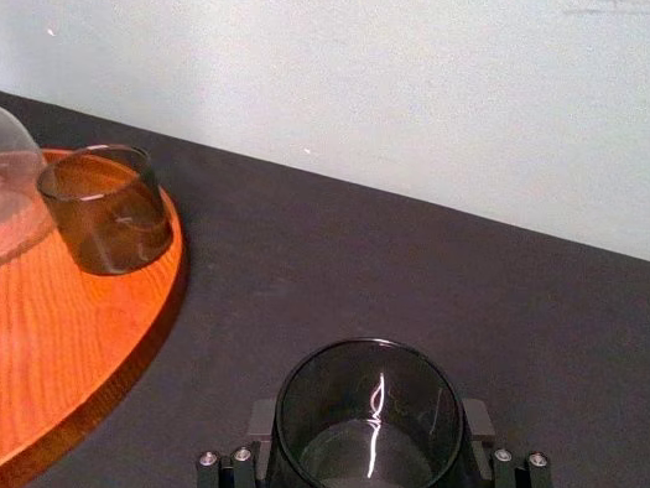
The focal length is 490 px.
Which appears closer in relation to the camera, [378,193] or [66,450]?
[66,450]

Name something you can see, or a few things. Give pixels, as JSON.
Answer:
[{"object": "glass", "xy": [369, 418]}]

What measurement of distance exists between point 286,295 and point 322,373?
0.386 feet

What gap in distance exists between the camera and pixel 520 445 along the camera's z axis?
0.704 ft

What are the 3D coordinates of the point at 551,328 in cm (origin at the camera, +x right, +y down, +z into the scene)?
(13.0, 4.9, 27.0)

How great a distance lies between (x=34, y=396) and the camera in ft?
0.805

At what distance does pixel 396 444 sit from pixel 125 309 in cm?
18.1

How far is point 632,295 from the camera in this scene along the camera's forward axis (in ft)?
0.945

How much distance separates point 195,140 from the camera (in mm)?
485

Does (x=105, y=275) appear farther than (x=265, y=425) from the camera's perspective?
Yes

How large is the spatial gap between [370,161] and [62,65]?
1.152 ft

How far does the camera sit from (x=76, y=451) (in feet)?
0.738

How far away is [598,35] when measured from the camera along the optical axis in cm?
27.3

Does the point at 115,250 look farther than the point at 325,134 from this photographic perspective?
No

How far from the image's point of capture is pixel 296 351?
26.5cm

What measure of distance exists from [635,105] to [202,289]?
284mm

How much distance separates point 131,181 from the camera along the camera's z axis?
29.3cm

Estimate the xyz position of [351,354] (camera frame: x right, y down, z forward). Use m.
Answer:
(0.010, 0.043, 0.187)
